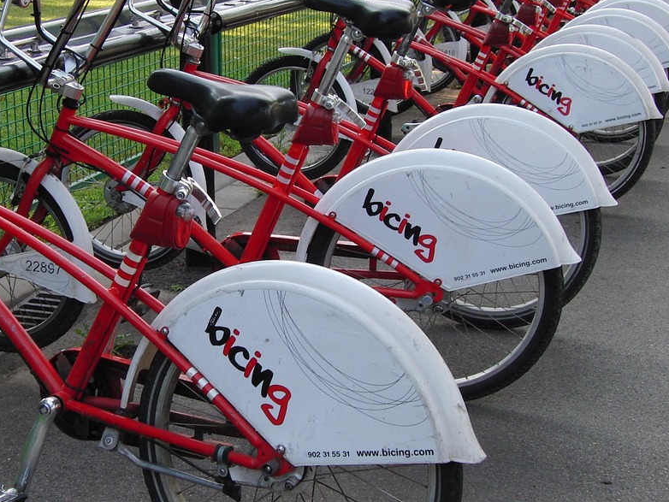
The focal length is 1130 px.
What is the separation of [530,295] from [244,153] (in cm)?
272

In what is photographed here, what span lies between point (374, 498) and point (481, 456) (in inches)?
31.9

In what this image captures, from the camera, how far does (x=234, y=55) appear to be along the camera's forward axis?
25.6 ft

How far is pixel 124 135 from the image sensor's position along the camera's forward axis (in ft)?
13.6

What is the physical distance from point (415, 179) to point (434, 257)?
0.85 feet

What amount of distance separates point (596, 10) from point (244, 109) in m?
4.62

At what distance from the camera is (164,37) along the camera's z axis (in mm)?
5147

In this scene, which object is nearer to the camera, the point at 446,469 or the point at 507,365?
the point at 446,469

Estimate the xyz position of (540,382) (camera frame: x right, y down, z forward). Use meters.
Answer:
(0.73, 0.47, 4.11)

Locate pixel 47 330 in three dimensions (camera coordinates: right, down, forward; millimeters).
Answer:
(-1036, 288, 4021)

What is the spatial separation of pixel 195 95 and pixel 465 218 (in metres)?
1.27

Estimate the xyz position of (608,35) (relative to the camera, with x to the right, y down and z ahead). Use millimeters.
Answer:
(1400, -1105, 5890)

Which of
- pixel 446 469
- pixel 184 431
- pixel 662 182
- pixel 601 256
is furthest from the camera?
pixel 662 182

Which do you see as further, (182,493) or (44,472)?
(44,472)

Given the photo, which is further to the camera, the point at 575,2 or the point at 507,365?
the point at 575,2

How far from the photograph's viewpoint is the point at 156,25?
15.2 feet

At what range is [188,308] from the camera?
8.55ft

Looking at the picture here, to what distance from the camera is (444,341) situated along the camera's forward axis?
4.32 metres

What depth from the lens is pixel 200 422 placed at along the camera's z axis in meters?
2.80

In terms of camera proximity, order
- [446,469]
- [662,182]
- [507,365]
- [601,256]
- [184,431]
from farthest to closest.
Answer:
[662,182] > [601,256] > [507,365] > [184,431] > [446,469]

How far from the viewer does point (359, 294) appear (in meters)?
2.55

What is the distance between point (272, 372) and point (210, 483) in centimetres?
34

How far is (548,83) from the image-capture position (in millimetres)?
5510
